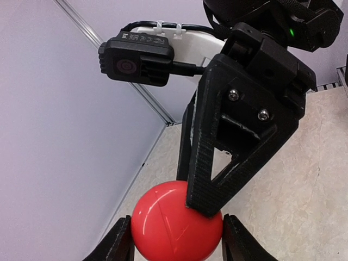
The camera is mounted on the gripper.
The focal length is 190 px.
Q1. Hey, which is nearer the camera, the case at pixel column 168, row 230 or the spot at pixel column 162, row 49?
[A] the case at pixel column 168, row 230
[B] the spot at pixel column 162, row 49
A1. A

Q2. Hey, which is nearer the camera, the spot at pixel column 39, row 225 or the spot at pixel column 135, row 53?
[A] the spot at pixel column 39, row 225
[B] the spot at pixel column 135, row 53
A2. B

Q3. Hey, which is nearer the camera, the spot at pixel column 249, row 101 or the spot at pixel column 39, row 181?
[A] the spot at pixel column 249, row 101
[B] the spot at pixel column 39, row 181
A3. A

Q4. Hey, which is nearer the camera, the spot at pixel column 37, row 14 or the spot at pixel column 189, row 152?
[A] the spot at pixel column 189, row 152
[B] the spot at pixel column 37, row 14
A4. A

